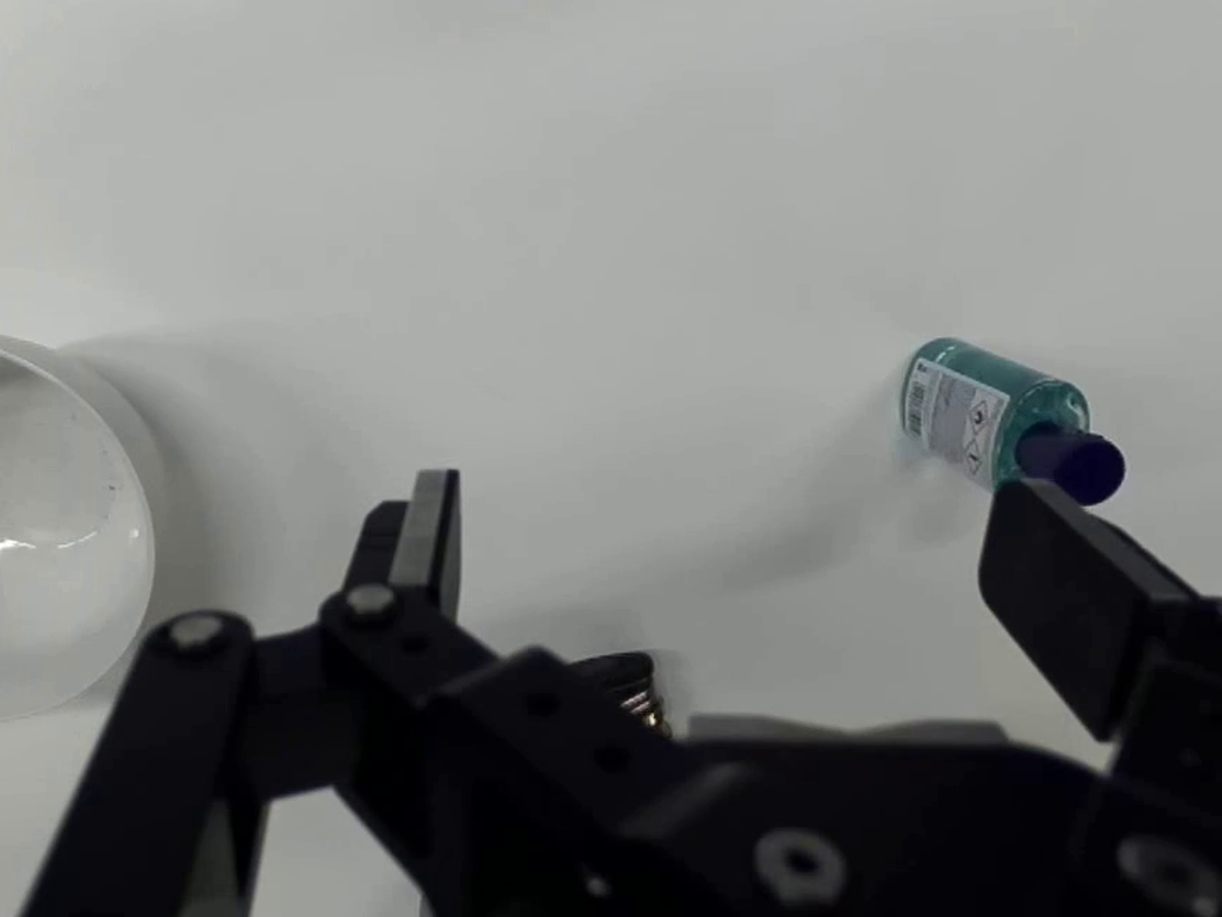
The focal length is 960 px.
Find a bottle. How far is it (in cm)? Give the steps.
Pixel: (997, 417)
Edge pixels: (989, 487), (1036, 370)
Size in pixels = sqrt((1036 - 989)^2 + (487 - 370)^2) = 126 px
Physical size: about 4.5 cm
Distance = focal length * physical size / size in pixels = 960 * 4.5 / 126 = 34.3 cm
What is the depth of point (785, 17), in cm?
39.0
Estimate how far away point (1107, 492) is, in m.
0.31
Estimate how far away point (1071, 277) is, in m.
0.41
